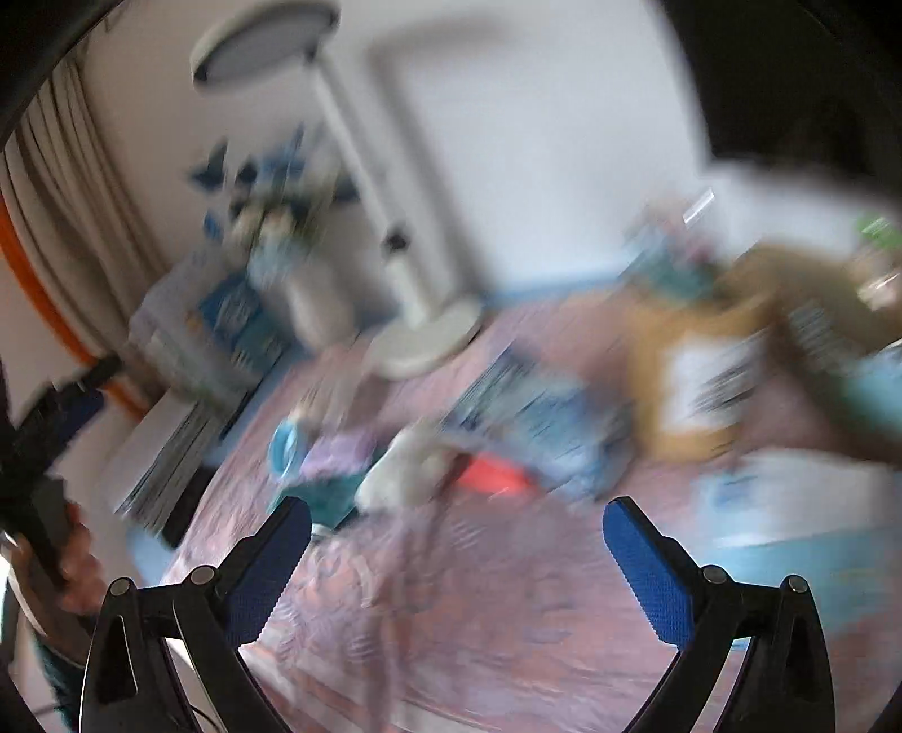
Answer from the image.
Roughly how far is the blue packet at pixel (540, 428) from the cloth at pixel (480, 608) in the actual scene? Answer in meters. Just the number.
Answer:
0.13
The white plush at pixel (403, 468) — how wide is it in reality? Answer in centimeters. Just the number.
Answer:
8
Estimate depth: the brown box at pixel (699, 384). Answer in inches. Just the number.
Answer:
6
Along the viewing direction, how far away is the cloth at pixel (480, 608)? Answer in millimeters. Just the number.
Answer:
200
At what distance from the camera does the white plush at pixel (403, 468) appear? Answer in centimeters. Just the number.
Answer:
26
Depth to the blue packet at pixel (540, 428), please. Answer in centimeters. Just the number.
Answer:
23
